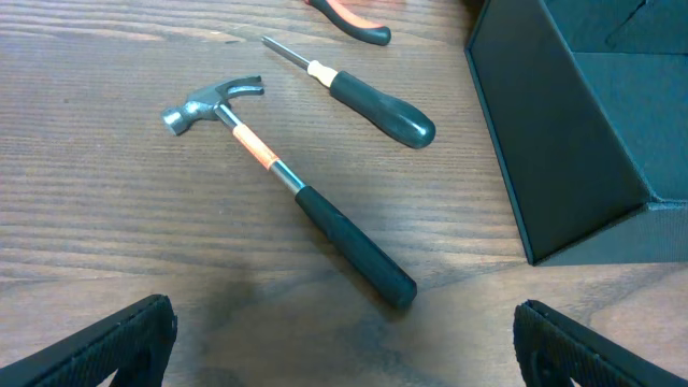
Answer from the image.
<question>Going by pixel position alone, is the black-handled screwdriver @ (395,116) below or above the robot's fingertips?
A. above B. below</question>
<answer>A.</answer>
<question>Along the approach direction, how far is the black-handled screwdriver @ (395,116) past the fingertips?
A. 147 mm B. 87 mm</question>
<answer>A.</answer>
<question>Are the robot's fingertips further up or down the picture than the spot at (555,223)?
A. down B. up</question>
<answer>A.</answer>
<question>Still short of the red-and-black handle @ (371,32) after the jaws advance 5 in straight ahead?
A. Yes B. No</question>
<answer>A.</answer>
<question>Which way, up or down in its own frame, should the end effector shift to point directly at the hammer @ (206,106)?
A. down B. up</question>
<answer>B.</answer>
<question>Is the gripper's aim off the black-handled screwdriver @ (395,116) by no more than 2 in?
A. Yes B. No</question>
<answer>A.</answer>
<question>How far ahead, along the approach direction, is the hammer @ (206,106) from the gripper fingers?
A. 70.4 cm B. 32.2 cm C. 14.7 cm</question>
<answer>C.</answer>
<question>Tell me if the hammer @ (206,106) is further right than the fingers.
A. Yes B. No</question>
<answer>B.</answer>
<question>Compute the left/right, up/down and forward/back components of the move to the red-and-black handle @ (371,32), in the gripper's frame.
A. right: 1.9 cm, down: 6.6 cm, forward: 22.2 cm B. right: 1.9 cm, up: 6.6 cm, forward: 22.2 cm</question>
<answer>B.</answer>
